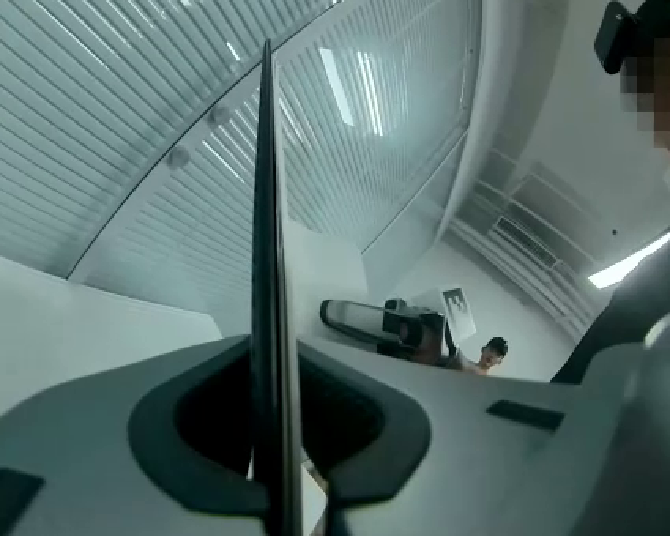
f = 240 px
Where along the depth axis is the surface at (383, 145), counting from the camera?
It's about 87.6 cm away.

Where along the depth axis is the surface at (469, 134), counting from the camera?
It's about 160.2 cm away.

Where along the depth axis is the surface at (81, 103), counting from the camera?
It's about 15.8 cm away.

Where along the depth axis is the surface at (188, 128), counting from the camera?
It's about 30.4 cm away.

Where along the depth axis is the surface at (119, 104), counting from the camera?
It's about 20.4 cm away.

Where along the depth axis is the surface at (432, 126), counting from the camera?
It's about 113.5 cm away.

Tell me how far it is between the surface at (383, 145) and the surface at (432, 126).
Straight line: 49.6 cm.

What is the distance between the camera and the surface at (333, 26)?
37.4 cm from the camera.

